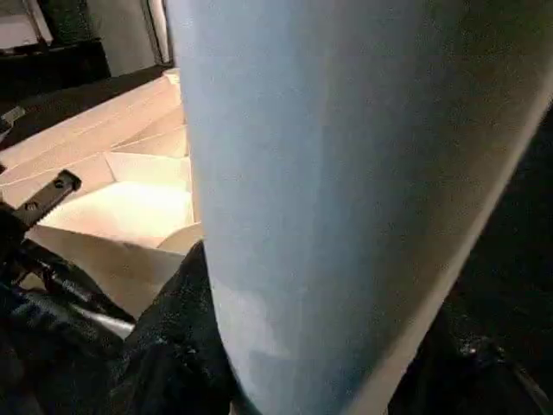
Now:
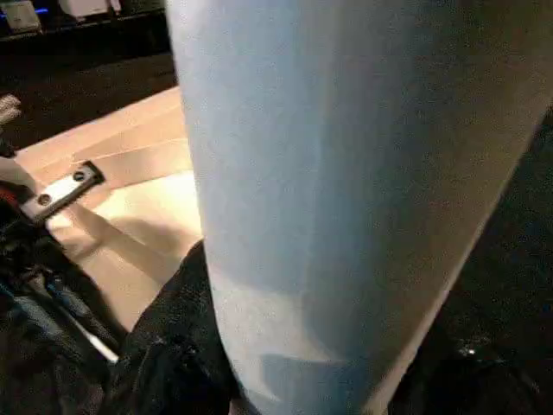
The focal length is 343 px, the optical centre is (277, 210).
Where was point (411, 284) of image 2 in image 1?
on the gripper
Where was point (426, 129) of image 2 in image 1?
on the gripper
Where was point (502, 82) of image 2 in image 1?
on the gripper
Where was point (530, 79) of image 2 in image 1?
on the gripper
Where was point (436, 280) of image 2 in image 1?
on the gripper
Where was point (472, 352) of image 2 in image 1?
on the gripper
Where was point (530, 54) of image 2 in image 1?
on the gripper
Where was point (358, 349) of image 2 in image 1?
on the gripper
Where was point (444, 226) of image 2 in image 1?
on the gripper
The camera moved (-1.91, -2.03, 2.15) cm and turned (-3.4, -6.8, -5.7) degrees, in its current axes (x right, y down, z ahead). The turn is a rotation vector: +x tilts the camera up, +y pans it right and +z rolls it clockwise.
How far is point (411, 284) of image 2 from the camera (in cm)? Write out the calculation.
Match in image 1: it moves with the camera, so can't triangulate
Depth ≈ 5.4 cm
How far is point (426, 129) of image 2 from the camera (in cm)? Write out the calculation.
Match in image 1: it moves with the camera, so can't triangulate
Depth ≈ 4.0 cm
